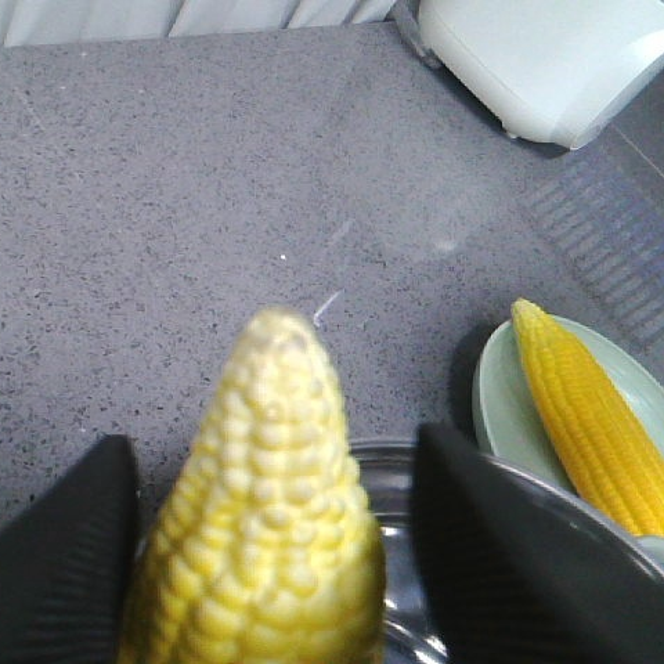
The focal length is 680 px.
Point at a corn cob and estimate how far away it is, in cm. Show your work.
Location: (616, 469)
Opposite edges: (566, 468), (639, 421)
Size in pixels = sqrt((639 - 566)^2 + (468 - 421)^2) = 87 px
True size ≈ 4.9 cm
Depth = focal length * true size / size in pixels = 680 * 4.9 / 87 = 38.3 cm
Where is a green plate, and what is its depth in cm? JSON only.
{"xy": [512, 435], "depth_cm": 38.7}
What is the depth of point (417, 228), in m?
0.492
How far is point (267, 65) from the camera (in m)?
0.520
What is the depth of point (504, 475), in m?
0.096
